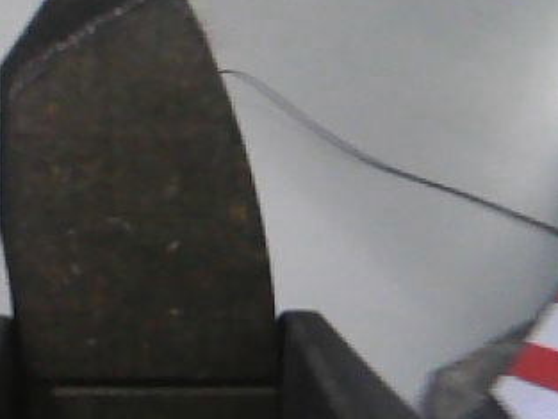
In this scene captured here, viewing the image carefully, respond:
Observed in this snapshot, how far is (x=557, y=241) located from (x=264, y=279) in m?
1.717

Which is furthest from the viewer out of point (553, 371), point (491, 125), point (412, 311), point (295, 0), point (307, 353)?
point (295, 0)

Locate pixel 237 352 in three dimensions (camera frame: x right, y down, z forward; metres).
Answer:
(-0.006, 0.019, 0.119)

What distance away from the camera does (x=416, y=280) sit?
64.08 inches

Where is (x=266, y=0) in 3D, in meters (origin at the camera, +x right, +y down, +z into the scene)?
(-0.033, -0.577, 2.417)

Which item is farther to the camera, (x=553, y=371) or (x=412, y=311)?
(x=412, y=311)

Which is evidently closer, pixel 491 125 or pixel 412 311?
pixel 412 311

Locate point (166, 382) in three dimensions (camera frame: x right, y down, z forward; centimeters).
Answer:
(-1.5, 2.3, 11.6)

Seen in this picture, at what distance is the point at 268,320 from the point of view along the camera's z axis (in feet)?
0.393

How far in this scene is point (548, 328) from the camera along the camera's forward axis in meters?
1.216

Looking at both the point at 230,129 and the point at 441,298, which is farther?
the point at 441,298

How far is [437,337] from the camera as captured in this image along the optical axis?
153.0cm

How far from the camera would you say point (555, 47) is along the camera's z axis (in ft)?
7.688

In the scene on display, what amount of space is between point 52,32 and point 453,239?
5.411 ft

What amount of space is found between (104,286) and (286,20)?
2.278 m

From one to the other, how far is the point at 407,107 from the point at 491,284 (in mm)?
558

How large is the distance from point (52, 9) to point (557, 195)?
184.4cm

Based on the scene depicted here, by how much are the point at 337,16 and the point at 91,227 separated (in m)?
2.329

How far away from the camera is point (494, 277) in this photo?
5.448 ft

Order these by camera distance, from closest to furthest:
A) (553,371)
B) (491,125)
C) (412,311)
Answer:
1. (553,371)
2. (412,311)
3. (491,125)

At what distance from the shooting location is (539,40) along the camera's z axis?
93.39 inches

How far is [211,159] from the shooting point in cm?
11.8

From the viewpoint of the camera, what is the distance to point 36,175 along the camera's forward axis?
114 millimetres
